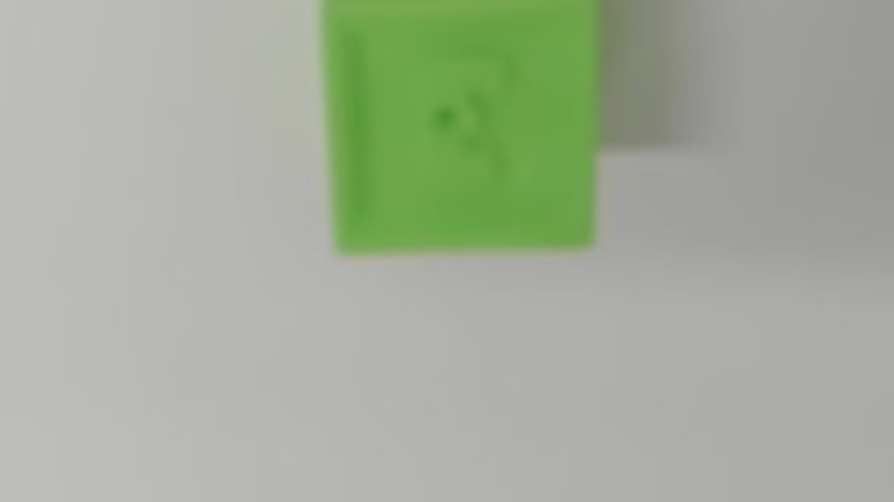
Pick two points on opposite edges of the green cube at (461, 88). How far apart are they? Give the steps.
True size ≈ 5.2 cm
Edges: (329, 93), (593, 85)
Size in pixels = √((593 − 329)² + (93 − 85)²) = 264 px
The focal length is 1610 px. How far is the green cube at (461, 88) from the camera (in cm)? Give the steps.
Distance = focal length × true size ÷ size in pixels = 1610 × 5.2 ÷ 264 = 31.7 cm
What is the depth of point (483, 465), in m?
0.403
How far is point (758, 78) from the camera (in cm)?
36.7
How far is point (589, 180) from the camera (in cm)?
32.2
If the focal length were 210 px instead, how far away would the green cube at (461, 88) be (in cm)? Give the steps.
Distance = focal length × true size ÷ size in pixels = 210 × 5.2 ÷ 264 = 4.1 cm
